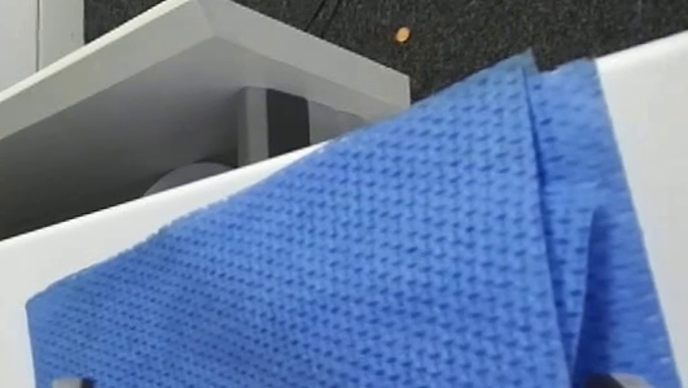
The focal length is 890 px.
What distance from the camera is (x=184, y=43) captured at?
39.0 centimetres

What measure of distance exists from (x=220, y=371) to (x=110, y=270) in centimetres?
5.7

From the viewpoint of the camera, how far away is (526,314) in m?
0.180

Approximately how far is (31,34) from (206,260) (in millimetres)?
1704

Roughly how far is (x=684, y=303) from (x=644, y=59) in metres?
0.049

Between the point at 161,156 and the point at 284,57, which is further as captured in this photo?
the point at 161,156

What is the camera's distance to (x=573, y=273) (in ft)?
0.593

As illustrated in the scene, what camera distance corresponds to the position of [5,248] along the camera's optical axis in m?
0.327

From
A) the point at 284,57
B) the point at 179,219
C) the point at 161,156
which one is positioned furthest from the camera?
the point at 161,156

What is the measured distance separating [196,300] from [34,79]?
0.827 feet

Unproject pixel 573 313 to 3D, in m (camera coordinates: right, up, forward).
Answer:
(0.042, -0.023, 0.177)

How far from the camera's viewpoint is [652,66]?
193 millimetres

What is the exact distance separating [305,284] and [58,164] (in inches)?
14.28

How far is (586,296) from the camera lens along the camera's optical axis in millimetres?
181

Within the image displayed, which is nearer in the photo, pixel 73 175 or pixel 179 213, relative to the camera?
pixel 179 213

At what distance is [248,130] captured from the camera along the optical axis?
1.436 ft

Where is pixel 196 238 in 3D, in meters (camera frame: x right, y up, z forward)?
(-0.041, -0.012, 0.243)

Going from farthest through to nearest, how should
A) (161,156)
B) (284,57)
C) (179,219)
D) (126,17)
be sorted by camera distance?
(126,17), (161,156), (284,57), (179,219)

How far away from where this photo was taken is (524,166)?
19.1cm

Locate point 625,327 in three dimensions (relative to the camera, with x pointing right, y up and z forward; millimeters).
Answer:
(51, -26, 179)

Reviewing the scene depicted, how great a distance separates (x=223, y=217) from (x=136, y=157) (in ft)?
1.028

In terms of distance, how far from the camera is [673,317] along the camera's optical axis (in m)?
0.181
